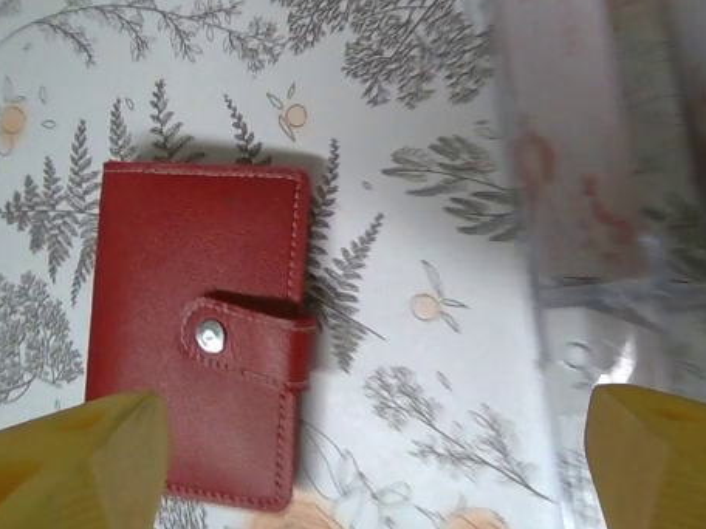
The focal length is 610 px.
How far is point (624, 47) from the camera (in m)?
0.165
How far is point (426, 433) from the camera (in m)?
0.176
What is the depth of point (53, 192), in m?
0.229
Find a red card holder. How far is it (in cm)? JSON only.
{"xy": [198, 320], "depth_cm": 18.1}
